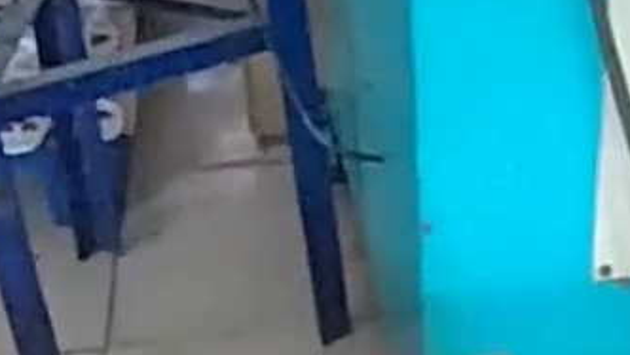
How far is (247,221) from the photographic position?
1.626 metres

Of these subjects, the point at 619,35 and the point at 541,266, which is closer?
the point at 619,35

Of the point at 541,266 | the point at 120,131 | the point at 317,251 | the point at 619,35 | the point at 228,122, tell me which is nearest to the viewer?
the point at 619,35

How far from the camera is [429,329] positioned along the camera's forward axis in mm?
948

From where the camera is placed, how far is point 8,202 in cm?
116.5

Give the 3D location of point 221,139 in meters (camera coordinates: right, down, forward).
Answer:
(-0.134, -0.054, 1.796)

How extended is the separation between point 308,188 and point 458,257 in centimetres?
43.7

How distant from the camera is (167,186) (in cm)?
172.3

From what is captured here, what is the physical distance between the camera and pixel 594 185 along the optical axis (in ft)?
2.998

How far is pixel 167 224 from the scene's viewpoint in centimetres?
162.7

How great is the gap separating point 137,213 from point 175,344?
11.35 inches

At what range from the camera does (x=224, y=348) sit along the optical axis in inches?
55.83

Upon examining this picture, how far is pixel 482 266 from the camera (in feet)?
3.083

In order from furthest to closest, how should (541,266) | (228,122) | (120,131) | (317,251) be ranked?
(228,122) → (120,131) → (317,251) → (541,266)

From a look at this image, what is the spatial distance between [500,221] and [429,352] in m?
0.116

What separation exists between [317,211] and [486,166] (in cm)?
46.9

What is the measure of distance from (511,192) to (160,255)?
733mm

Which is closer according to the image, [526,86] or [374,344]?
[526,86]

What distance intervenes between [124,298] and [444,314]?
0.633m

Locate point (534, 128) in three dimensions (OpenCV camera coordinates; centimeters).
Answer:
(15.8, -3.5, 89.6)

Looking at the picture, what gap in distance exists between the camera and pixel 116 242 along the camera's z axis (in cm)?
157.2

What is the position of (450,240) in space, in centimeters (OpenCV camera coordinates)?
(10.2, 4.7, 92.8)

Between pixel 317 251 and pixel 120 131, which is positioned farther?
pixel 120 131
